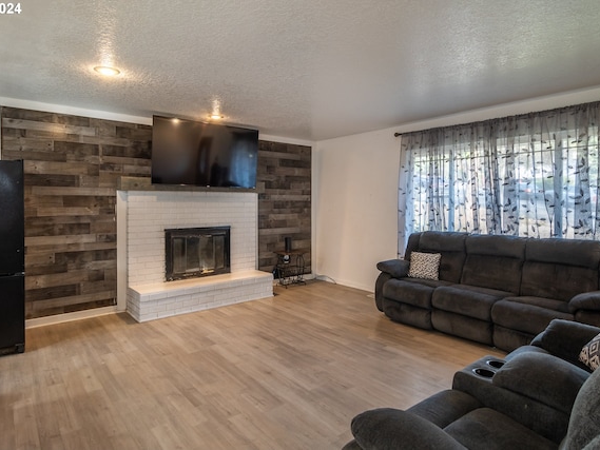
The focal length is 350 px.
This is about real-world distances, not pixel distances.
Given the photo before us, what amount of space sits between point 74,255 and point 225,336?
2168 mm

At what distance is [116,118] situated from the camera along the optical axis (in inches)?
180

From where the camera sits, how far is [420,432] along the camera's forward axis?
3.56ft

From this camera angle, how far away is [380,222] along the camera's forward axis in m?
5.52

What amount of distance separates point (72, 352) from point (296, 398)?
2309 mm

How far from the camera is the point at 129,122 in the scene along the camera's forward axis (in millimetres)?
4653

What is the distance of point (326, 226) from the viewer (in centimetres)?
651

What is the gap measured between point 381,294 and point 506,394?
2.79 metres

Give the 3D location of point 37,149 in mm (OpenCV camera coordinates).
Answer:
(-2966, -860, 4085)

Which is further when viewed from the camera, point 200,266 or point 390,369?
point 200,266

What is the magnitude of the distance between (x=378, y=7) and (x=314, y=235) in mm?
4910

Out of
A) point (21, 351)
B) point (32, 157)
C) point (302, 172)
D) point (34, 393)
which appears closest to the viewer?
point (34, 393)

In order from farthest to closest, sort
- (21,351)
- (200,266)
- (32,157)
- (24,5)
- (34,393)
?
1. (200,266)
2. (32,157)
3. (21,351)
4. (34,393)
5. (24,5)

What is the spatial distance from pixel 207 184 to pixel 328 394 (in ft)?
11.0

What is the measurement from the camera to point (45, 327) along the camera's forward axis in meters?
4.15

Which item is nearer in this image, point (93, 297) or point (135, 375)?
point (135, 375)

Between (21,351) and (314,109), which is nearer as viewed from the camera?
(21,351)

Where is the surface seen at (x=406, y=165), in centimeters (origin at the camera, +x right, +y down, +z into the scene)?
(153, -84, 499)

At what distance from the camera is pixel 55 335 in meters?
3.88

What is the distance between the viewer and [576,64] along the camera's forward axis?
111 inches

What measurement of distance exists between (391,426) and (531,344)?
1754 mm

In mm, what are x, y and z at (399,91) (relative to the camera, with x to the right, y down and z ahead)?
(1016, -1368, 3564)

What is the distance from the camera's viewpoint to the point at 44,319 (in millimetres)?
4205
